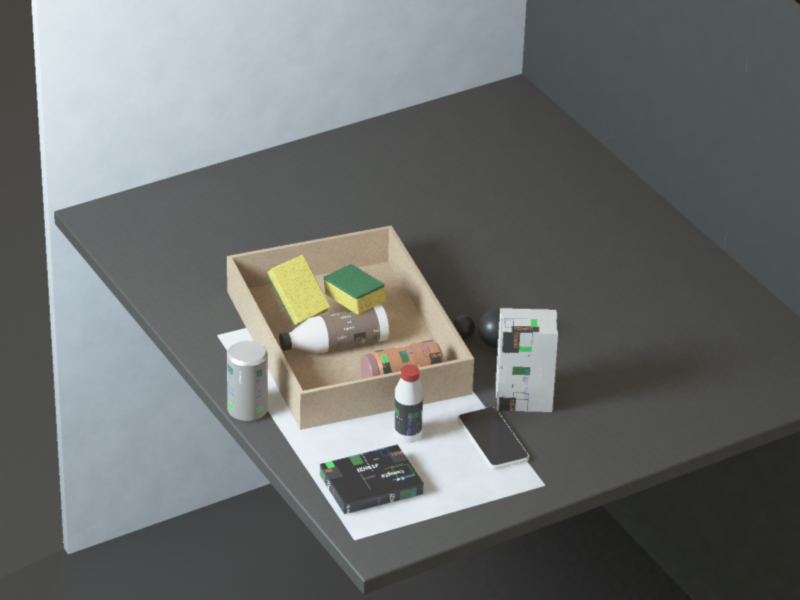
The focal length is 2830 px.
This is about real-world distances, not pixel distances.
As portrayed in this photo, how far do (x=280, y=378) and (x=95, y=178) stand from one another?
65.6 cm

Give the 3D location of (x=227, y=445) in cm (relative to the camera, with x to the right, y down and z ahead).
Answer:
(-34.3, 28.9, 563.3)

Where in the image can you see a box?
(371, 479)

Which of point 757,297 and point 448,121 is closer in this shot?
point 757,297

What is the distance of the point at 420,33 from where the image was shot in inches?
209.09

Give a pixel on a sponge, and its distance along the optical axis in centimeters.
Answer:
(298, 290), 475.6 centimeters

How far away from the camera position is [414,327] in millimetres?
4829

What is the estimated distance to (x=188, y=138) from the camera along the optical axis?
5.156 metres

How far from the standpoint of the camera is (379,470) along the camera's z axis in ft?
14.724

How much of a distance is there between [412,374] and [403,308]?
37.3 cm

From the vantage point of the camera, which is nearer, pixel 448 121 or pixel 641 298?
pixel 641 298

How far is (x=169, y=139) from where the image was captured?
16.845 feet

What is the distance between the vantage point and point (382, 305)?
16.001 ft

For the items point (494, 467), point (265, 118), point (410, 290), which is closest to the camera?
point (494, 467)

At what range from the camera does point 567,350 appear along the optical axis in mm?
4794

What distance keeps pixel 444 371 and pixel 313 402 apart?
226mm

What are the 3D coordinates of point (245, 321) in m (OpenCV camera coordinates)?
(-0.263, 0.037, 4.819)

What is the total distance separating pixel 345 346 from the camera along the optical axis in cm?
475.3

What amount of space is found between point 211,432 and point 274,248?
80.7 centimetres
